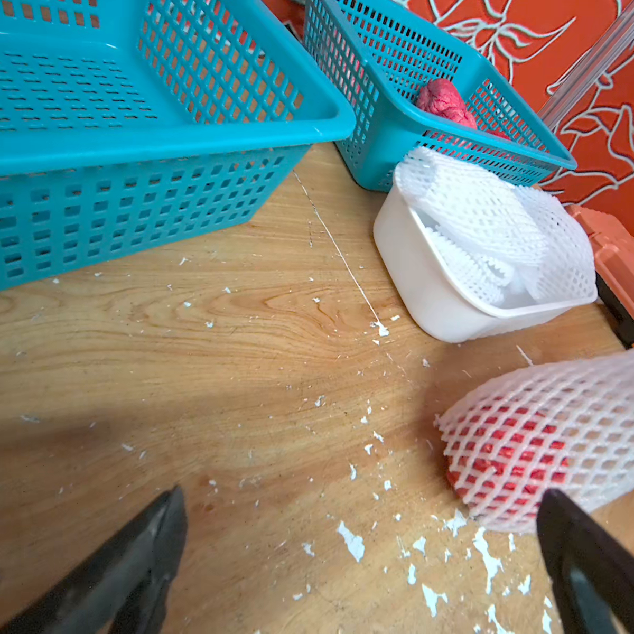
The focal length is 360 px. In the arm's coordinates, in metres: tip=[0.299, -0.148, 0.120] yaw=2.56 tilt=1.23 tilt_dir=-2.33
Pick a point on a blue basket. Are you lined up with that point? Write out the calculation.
Blue basket: at (39, 155)
Spot straight below the gripper: (259, 563)
Offset right in the picture: about -0.111 m
Offset up in the picture: about 0.076 m
Picture right, in the arm's axes = (cos(yaw), sin(yaw)) = (cos(2.56), sin(2.56)) = (-0.836, 0.549)
Picture up, in the arm's axes = (-sin(yaw), cos(yaw)) = (-0.549, -0.836)
Move = offset right * picture right + offset up * picture up = -0.111 * (-0.836, 0.549) + 0.076 * (-0.549, -0.836) = (0.051, -0.124) m
New position = tip + move = (0.299, -0.148) + (0.051, -0.124) = (0.350, -0.272) m
Length of the move = sqrt(0.051^2 + (-0.124)^2) = 0.134 m
Lined up (within 0.02 m)? 0.134 >= 0.02, so no
